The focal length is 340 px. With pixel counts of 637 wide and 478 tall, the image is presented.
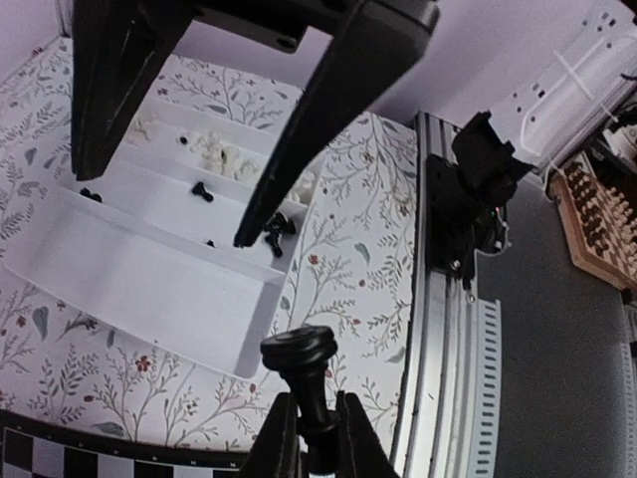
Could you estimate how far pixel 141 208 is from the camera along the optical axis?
1.082 ft

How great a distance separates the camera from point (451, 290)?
379 mm

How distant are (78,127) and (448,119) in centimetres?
61.1

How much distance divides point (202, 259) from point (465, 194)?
1.004ft

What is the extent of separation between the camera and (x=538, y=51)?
428 millimetres

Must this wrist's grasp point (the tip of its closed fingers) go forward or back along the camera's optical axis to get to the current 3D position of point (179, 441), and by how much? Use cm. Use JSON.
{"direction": "forward", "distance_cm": 13.9}

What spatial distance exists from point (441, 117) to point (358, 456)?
2.017 ft

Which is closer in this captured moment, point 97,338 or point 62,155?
point 97,338

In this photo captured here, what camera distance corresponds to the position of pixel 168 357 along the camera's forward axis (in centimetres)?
26.8

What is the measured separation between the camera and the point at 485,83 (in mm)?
500

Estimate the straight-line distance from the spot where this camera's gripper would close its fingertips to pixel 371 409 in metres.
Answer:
0.231

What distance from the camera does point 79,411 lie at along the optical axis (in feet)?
0.712

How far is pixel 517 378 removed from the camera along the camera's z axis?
33.7cm

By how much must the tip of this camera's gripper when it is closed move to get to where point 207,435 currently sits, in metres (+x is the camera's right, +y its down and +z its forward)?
(-0.091, 0.117, 0.148)

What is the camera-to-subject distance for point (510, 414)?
0.312 metres

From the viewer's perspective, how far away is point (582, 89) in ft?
0.746

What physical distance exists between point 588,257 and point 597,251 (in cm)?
3.9

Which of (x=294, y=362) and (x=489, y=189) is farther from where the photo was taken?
(x=489, y=189)

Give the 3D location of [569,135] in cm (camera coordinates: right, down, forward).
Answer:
(46.9, -18.2, 48.8)

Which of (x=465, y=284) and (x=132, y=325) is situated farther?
(x=465, y=284)

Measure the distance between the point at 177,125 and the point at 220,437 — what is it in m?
0.345

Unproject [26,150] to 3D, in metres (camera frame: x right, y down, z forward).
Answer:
(-0.378, -0.109, 0.323)

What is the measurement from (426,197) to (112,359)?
41.6 cm

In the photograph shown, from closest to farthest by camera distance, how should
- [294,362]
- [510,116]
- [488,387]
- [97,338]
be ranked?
[294,362] < [97,338] < [510,116] < [488,387]

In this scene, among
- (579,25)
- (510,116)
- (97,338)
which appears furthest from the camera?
(579,25)

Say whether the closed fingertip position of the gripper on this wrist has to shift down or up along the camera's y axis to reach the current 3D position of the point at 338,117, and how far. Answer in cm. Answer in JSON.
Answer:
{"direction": "up", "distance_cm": 8.1}

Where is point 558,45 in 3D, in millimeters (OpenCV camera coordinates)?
(410, -319, 409)
